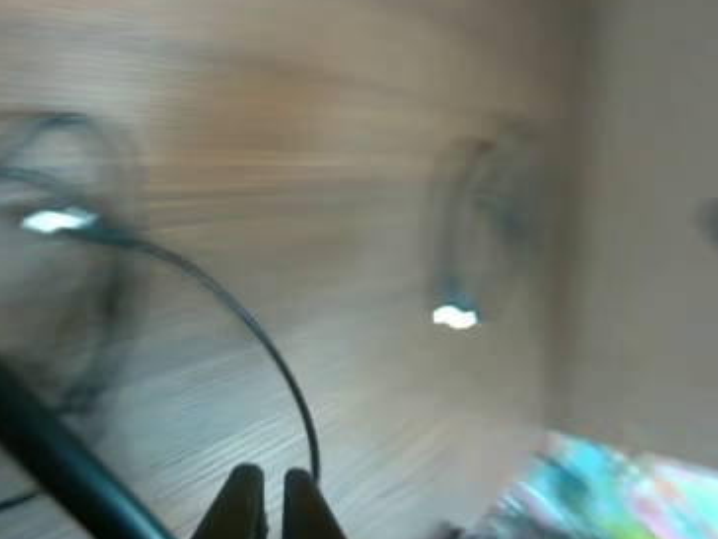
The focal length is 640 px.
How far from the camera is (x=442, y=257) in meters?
0.510

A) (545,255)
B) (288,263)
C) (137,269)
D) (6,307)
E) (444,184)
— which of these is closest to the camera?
(6,307)

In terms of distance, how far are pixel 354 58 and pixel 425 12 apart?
9.2cm

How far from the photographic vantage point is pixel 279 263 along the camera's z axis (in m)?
0.327

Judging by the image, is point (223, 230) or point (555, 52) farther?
point (555, 52)

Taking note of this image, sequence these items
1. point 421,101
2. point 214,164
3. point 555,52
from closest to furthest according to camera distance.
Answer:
1. point 214,164
2. point 421,101
3. point 555,52

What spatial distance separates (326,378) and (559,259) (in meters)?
0.514

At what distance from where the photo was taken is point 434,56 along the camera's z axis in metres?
0.446

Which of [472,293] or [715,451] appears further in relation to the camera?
[715,451]

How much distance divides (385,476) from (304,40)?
319 mm

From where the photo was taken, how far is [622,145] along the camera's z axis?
86.2 centimetres

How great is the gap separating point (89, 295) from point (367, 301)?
21.6 cm

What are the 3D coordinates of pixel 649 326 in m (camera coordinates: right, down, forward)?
(0.374, 0.075, 0.884)

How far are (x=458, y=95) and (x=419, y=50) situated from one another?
0.074 m

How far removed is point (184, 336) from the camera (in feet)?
0.902

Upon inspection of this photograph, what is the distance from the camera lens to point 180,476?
0.287 metres

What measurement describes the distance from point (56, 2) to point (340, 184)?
0.193 meters

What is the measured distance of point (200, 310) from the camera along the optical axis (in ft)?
0.923

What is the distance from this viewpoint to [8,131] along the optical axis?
191mm

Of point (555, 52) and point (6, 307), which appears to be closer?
point (6, 307)

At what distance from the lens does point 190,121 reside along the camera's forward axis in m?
0.258

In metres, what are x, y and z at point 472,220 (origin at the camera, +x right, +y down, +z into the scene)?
(0.093, -0.041, 0.551)

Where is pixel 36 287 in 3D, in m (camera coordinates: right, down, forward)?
(-0.111, 0.006, 0.208)
